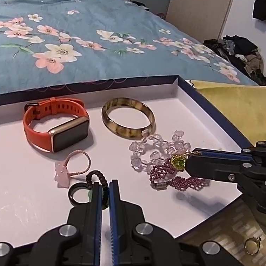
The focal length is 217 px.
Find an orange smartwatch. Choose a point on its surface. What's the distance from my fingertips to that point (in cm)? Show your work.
Where the fingertips would meet: pixel (103, 188), depth ~ 13.1 cm
Orange smartwatch: pixel (54, 128), depth ~ 18.5 cm
Forward = object depth - fingertip depth = 18.5 - 13.1 = 5.4 cm
Right of the fingertips ~ -4.3 cm
Down from the fingertips ~ -3.8 cm
Straight-line distance = sqrt(forward**2 + right**2 + down**2) = sqrt(5.4**2 + (-4.3)**2 + (-3.8)**2) = 7.9 cm
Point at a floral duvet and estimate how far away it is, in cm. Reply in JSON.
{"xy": [39, 39], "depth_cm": 53.4}
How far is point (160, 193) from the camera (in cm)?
18.4
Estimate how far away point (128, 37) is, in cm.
78.7
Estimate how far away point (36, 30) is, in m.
0.628
